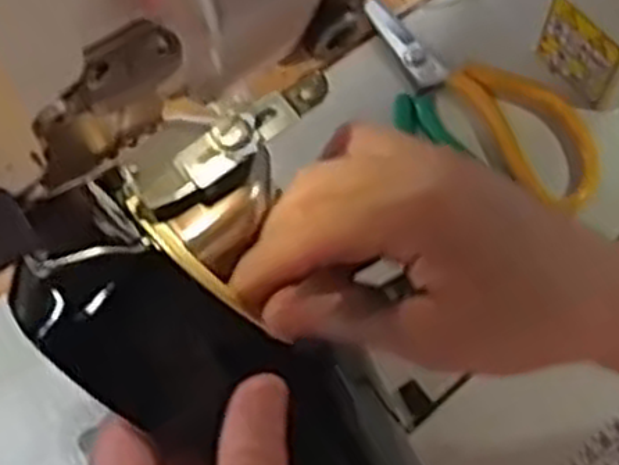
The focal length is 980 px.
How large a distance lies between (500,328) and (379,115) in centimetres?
23.9

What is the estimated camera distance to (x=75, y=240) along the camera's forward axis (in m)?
0.29

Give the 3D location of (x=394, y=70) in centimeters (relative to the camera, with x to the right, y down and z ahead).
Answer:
(4.8, -9.1, 54.2)

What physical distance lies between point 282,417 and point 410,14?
31.8cm

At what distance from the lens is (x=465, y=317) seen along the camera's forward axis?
0.31m

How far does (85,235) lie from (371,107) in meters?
0.27

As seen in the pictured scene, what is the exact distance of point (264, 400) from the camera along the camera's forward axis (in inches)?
12.58

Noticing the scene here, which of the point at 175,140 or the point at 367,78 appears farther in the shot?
the point at 367,78

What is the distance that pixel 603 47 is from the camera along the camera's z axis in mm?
494

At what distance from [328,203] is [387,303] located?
3.7cm

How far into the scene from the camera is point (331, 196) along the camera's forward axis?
0.32m

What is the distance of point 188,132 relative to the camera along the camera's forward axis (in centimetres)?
32.8

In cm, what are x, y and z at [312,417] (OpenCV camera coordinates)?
(0.2, 6.2, 34.4)

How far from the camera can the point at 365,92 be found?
1.776 ft

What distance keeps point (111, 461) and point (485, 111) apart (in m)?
0.29

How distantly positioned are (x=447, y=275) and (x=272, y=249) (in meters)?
0.06

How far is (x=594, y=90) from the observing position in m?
0.52

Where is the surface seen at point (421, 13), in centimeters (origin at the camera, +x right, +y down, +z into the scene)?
(6.6, -13.0, 56.9)

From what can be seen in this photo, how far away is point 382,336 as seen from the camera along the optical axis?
317 millimetres
